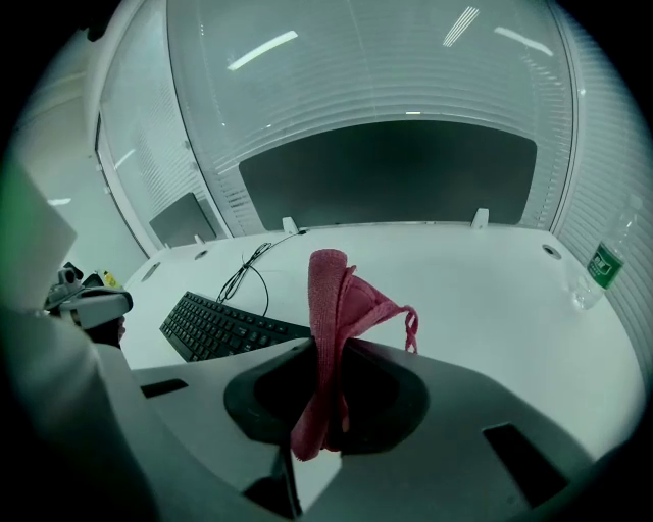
further back: the pink cloth near column 333, row 296 or the spot at column 460, row 324: The spot at column 460, row 324.
point-to-point distance the spot at column 292, row 315–the pink cloth near column 333, row 296: 0.163 meters.
distance camera to the spot at column 378, row 156: 0.291 meters.
the spot at column 313, row 397 observed depth: 0.089 meters.
depth at the spot at column 278, row 297: 0.280 meters.
depth reading for the spot at column 407, row 199: 0.335 meters.
the spot at column 454, row 239 depth value: 0.296 meters.
